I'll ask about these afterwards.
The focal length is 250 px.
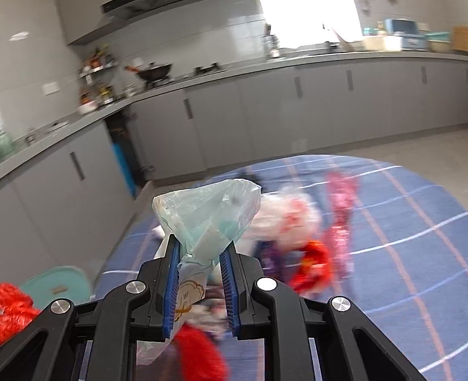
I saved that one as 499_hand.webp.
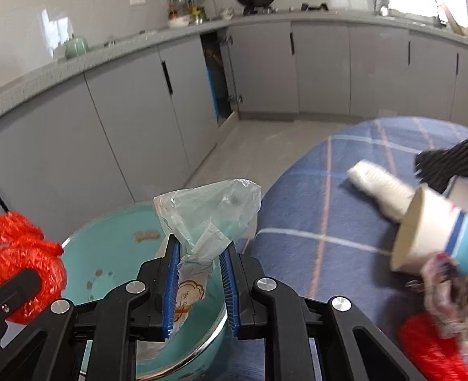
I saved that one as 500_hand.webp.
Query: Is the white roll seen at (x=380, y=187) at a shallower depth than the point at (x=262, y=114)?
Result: Yes
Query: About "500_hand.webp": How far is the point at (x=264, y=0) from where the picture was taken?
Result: ~55.2 in
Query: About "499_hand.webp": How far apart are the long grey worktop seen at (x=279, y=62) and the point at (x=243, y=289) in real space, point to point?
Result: ~69.7 in
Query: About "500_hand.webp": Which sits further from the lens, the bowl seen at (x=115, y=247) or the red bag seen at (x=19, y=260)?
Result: The bowl
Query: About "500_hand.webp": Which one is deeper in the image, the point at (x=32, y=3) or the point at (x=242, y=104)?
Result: The point at (x=242, y=104)
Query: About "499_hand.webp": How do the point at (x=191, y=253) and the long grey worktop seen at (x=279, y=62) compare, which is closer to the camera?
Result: The point at (x=191, y=253)
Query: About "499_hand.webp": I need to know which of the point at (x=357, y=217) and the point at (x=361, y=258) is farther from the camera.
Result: The point at (x=357, y=217)
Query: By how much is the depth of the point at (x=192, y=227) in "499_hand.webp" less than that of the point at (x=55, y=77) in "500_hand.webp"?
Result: 13.7 in
